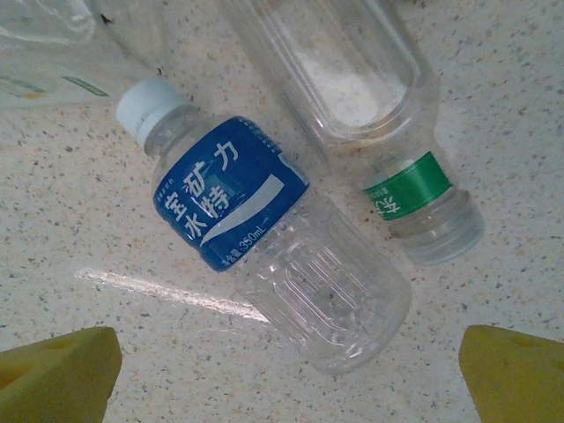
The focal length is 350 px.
Input: Camera's view: is leftward or rightward the way to push the blue-labelled bottle at <263, 247> so it ends up touching the green-banded bottle at <352, 89>?
Output: rightward
Input: Scanning the photo from top to bottom, which of the green-banded bottle at <352, 89> or the blue-labelled bottle at <263, 247> would you reach first?
Output: the green-banded bottle
Input: Scanning the picture right to left like Arabic text, which would you reach first, the green-banded bottle at <352, 89> or the blue-labelled bottle at <263, 247>?
Output: the green-banded bottle
